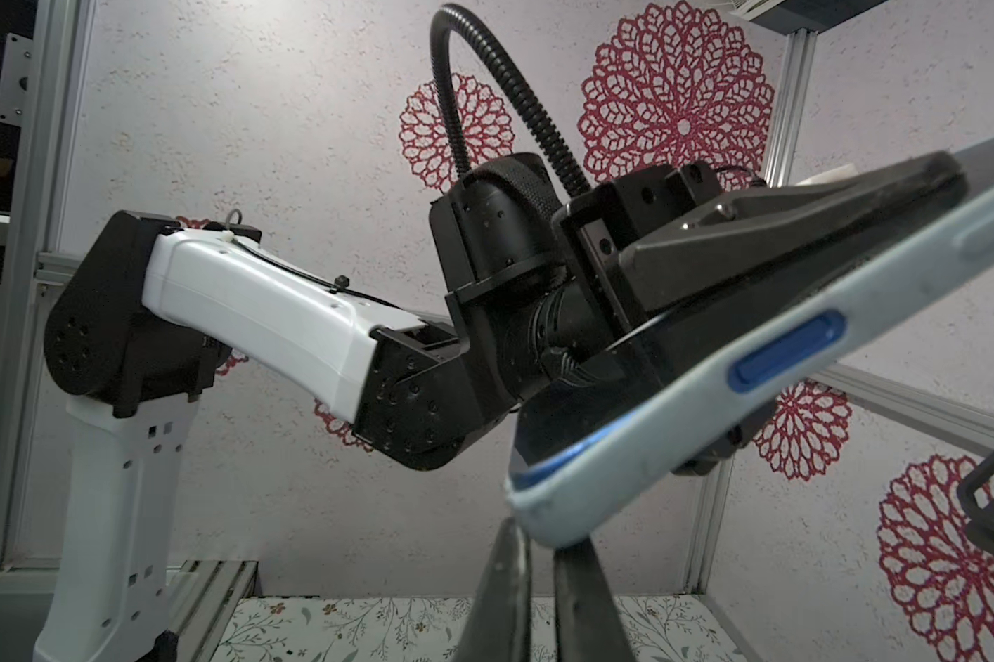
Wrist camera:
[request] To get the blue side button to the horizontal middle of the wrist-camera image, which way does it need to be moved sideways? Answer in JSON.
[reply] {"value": "left"}
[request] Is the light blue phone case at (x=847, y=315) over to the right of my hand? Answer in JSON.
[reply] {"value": true}
